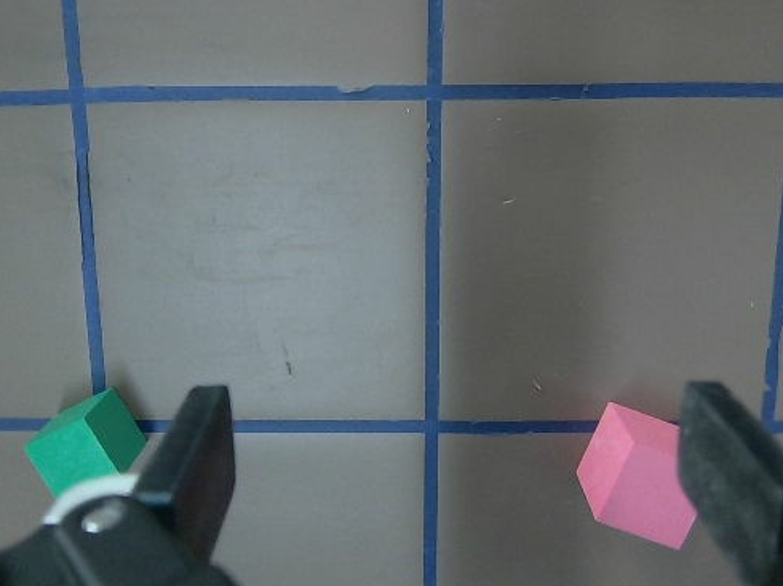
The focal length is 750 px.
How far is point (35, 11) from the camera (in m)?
0.488
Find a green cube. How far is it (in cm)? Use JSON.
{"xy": [95, 439], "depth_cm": 48.2}
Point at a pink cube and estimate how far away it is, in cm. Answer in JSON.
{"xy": [628, 476], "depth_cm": 46.9}
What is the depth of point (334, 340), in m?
0.526
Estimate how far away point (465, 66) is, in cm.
49.1
